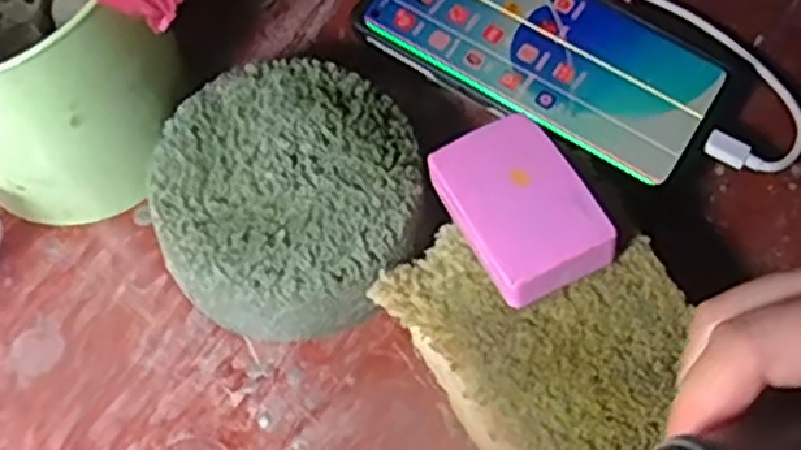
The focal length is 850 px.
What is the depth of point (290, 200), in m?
0.316
